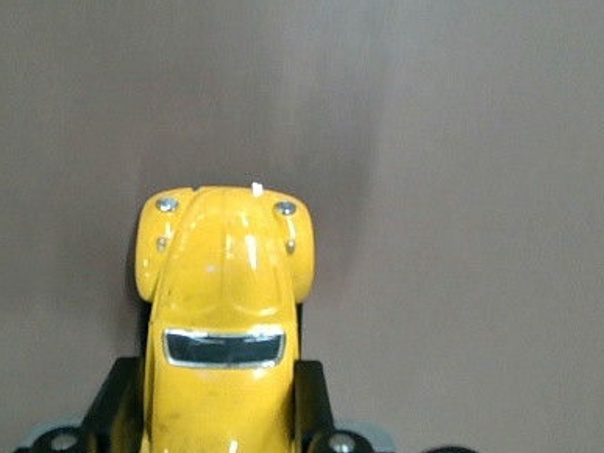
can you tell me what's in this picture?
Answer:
a yellow toy car sits between the black fingers of a gripper, over a plain grayish-brown surface.
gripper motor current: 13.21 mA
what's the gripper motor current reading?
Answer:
the gripper motor current is 13.21 mA.
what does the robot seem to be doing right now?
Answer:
it looks like the gripper is picking up or holding a toy car.
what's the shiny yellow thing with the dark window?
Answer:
it's a toy car with rounded fenders.
Measure how far the spot at pixel [328, 114] and the car at [219, 377] are from each other. [inches] Answer in JSON.
Answer:
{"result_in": 3.1}
Order the car at [219, 377] and the spot at pixel [412, 347] by distance to the camera: which is closest? Answer in JSON.
Answer:
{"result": "car at [219, 377]"}
